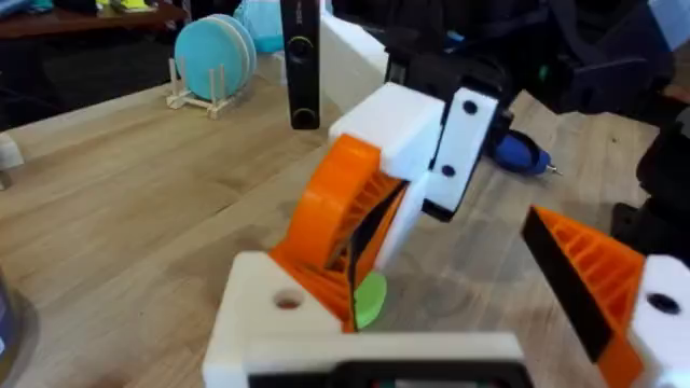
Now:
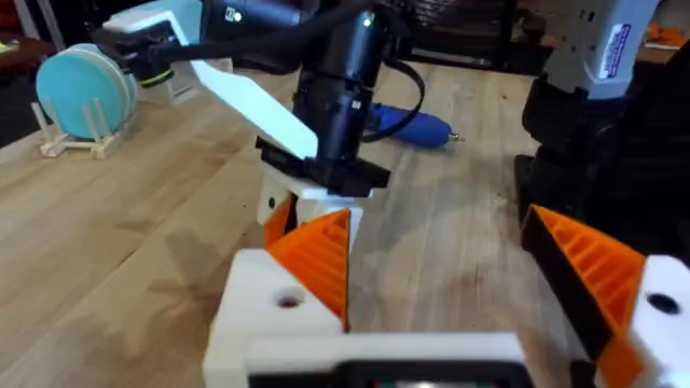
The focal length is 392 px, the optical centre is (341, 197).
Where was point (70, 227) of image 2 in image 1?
[179, 172]
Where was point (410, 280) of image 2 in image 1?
[479, 298]
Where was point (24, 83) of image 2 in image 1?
[151, 41]
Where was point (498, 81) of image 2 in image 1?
[610, 123]
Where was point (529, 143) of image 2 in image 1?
[634, 193]
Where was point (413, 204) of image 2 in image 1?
[495, 225]
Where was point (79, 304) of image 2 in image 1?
[177, 239]
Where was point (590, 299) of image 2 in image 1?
on the gripper
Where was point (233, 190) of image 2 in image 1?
hidden
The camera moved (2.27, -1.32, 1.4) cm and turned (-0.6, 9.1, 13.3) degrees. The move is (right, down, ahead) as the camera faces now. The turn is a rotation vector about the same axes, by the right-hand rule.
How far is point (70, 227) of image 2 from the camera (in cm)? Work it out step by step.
Match in image 1: (179, 172)
Lens distortion: small
Without the rotation = (179, 172) rotated by (0.6, -9.1, -13.3) degrees = (99, 214)
Shift in x = 99 − 70 = 29 px
Pixels from centre = 99 − 341 = -242 px
Depth = (focal length × move right − pixels from centre × move ahead) / shift = (392 × 2.27 − (-242) × 1.4) / 29 = (889.84 − (-338.8)) / 29 = 1228.64 / 29 = 42.4 cm
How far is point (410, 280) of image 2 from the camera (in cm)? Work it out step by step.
Match in image 1: (479, 298)
Lens distortion: small
Without the rotation = (479, 298) rotated by (0.6, -9.1, -13.3) degrees = (430, 263)
Shift in x = 430 − 410 = 20 px
Pixels from centre = 430 − 341 = 89 px
Depth = (focal length × move right − pixels from centre × move ahead) / shift = (392 × 2.27 − 89 × 1.4) / 20 = (889.84 − 124.6) / 20 = 765.24 / 20 = 38.3 cm
